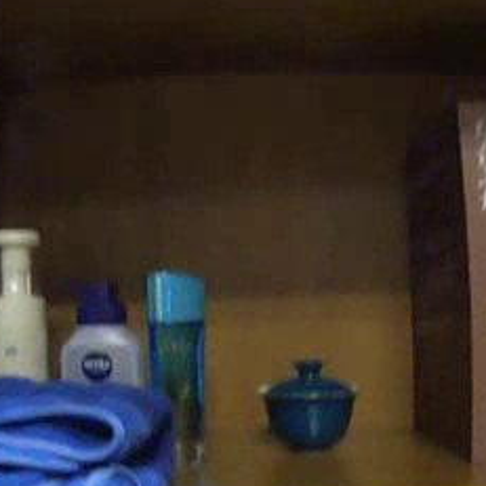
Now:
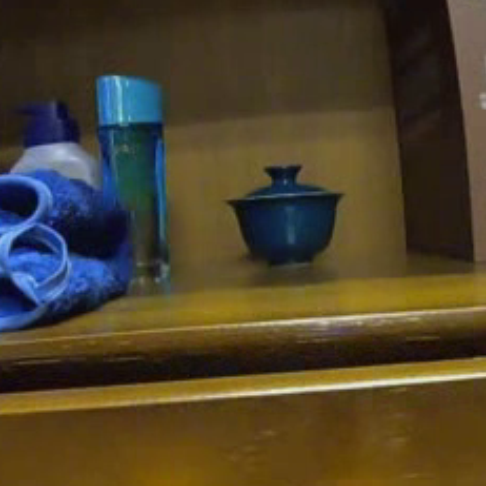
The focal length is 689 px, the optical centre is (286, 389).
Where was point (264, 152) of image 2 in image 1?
[291, 334]
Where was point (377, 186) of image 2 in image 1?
[391, 369]
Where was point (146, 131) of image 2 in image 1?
[190, 328]
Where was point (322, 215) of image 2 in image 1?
[341, 411]
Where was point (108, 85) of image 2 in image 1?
[158, 282]
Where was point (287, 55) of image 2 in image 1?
[316, 235]
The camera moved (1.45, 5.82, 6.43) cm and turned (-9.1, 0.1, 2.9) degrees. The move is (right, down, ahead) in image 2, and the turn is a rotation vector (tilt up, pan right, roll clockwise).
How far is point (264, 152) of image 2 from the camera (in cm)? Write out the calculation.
Match in image 1: (291, 334)
Lens distortion: too large to triangulate
Estimated depth: about 50.6 cm
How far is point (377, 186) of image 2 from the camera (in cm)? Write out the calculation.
Match in image 1: (391, 369)
Lens distortion: too large to triangulate
Estimated depth: about 51.5 cm
